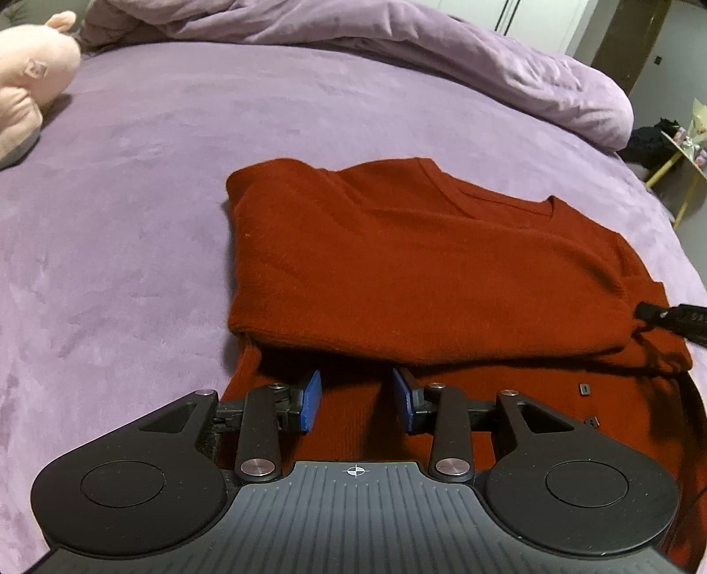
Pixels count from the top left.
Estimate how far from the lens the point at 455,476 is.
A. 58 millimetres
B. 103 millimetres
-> A.
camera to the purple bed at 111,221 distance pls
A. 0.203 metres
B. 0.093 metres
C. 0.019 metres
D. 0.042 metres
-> A.
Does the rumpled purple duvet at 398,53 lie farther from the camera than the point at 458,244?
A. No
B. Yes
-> B.
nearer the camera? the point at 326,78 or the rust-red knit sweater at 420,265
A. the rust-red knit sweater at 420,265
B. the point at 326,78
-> A.
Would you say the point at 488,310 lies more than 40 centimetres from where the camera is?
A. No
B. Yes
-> A.
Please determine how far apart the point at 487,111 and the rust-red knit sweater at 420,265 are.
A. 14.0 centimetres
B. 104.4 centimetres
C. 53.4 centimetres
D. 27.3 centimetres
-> C.
